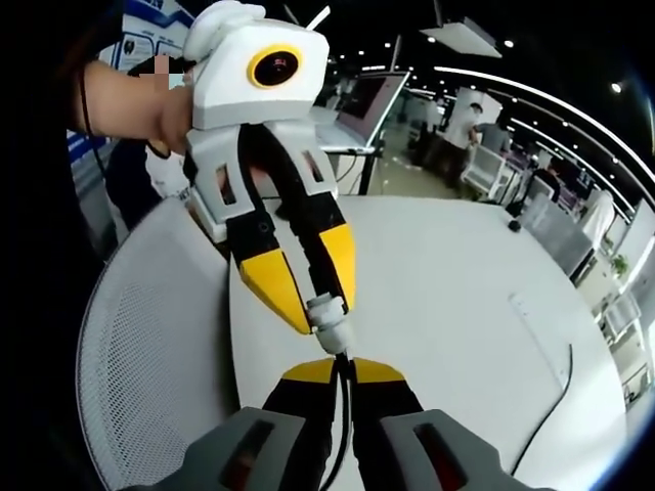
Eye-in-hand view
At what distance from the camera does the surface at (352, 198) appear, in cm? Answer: That's 59.7 cm.
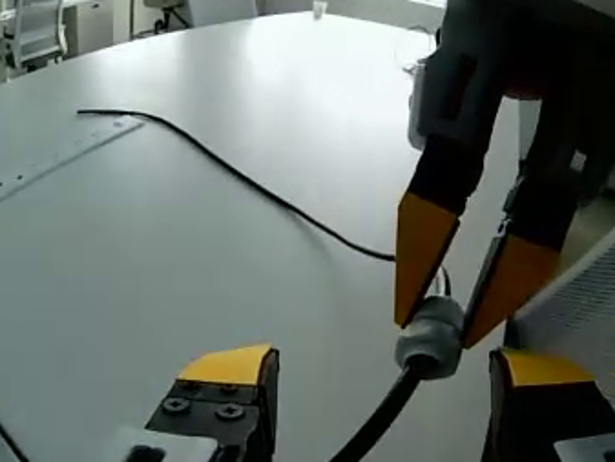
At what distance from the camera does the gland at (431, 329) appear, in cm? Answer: That's 12.3 cm.
